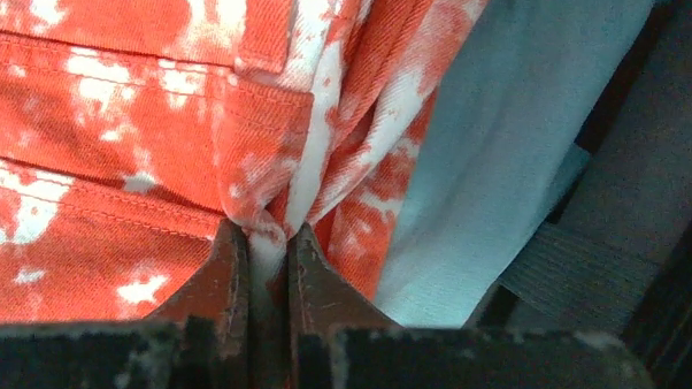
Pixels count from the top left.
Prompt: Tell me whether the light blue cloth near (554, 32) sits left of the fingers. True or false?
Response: False

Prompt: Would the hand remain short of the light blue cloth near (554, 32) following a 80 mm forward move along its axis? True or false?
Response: False

